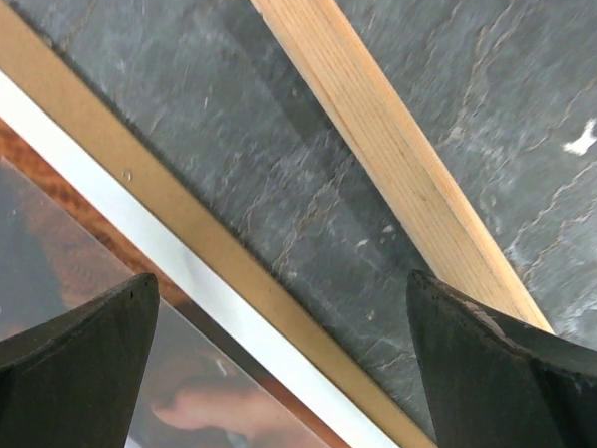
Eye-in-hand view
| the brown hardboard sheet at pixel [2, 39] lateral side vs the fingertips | left |
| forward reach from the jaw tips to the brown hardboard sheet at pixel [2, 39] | 91 mm |
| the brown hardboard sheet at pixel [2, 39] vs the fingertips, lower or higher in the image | higher |
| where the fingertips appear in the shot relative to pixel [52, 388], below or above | above |
